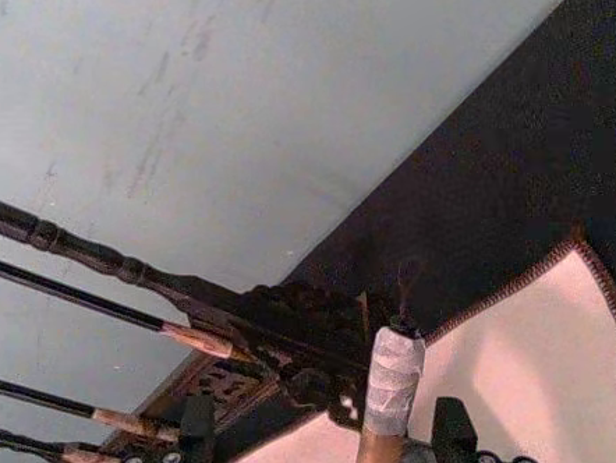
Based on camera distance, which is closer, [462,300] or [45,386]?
[462,300]

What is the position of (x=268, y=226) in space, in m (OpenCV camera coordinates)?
(-0.034, -0.004, 0.471)

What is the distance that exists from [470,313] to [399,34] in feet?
0.58

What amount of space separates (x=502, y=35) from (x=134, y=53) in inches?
9.17

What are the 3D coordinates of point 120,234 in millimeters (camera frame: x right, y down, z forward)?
(-164, 3, 477)

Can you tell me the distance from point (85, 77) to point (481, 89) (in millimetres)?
261

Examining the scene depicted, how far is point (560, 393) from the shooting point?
0.22 metres

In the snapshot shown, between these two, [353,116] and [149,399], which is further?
[353,116]

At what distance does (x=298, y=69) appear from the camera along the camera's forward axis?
1.185ft

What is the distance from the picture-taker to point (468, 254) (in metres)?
0.31

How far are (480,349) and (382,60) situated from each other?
193 mm

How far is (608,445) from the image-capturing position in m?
0.20

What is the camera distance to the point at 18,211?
23.4 cm

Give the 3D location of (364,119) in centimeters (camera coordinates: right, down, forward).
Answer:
(4.0, -7.9, 39.0)

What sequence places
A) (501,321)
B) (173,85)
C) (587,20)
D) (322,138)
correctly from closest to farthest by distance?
(501,321), (587,20), (173,85), (322,138)

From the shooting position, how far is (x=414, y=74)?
365 mm

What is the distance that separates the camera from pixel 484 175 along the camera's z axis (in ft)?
1.06

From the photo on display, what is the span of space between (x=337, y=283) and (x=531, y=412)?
0.688ft

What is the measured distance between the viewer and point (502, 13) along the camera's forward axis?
33.4cm

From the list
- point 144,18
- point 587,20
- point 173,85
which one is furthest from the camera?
point 173,85

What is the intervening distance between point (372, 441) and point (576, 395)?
0.10 metres

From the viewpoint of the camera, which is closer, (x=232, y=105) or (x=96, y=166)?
(x=232, y=105)

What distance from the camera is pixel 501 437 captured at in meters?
0.24
